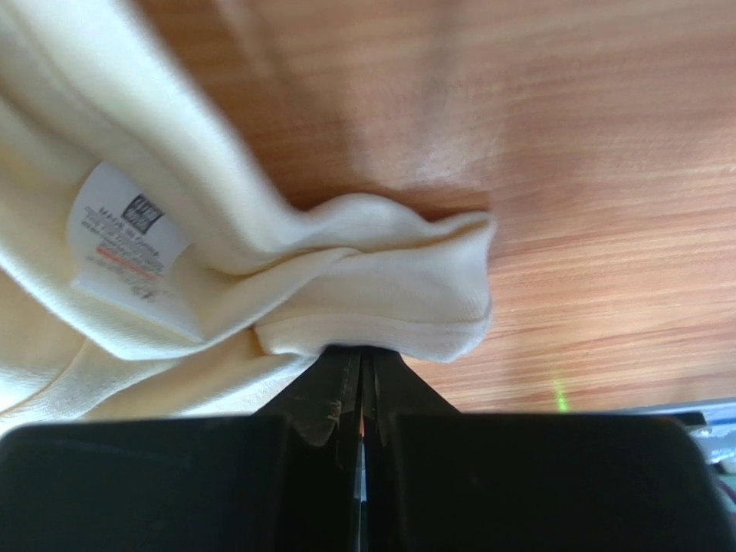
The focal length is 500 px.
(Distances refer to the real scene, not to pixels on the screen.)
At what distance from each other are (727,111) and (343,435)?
9.3cm

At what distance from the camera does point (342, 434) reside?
7.3cm

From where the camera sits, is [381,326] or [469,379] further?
[469,379]

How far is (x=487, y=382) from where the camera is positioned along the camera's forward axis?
0.26 meters

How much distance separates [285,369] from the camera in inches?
5.18

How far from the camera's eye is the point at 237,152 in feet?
0.29

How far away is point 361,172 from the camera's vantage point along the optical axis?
10.2 centimetres

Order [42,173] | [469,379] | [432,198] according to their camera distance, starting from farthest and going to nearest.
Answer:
[469,379], [432,198], [42,173]

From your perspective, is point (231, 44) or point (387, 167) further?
point (387, 167)

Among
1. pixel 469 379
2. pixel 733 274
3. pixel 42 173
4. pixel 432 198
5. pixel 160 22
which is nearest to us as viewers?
pixel 160 22

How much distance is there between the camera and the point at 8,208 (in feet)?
0.29

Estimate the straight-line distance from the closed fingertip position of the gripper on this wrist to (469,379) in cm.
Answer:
11.6

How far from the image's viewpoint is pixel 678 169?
0.358 ft

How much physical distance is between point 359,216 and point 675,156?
2.71 inches

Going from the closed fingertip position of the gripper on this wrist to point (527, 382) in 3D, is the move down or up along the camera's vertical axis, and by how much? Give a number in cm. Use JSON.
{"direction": "down", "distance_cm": 4.0}

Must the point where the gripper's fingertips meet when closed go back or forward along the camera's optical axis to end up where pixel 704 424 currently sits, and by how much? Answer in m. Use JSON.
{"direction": "forward", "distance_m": 0.234}

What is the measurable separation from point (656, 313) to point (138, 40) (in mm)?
189

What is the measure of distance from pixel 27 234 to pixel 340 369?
0.07 m

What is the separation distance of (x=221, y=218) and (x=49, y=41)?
43 millimetres

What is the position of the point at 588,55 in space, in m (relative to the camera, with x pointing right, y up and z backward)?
(0.036, 0.036, -0.080)

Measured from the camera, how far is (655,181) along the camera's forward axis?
112 mm

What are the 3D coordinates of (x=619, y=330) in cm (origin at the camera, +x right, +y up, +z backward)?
(10.2, -2.2, -20.0)

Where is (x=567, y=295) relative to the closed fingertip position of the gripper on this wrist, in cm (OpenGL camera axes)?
(6.8, 1.0, -1.5)

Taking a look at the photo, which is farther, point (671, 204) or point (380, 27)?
point (671, 204)

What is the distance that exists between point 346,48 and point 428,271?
5.9 cm

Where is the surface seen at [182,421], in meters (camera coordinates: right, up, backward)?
(-0.013, -0.010, -0.035)

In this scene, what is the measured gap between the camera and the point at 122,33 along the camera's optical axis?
0.07 meters
